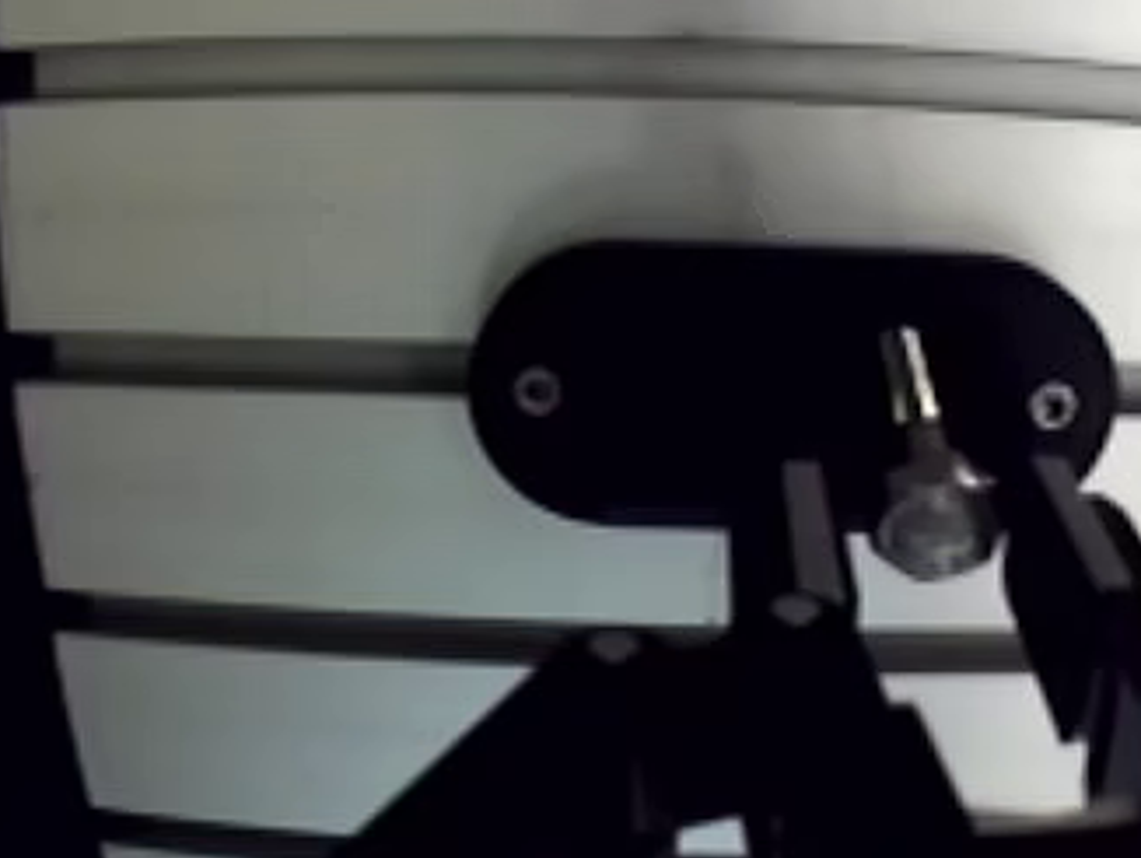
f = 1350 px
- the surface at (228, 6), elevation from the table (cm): 0
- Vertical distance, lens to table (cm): 21
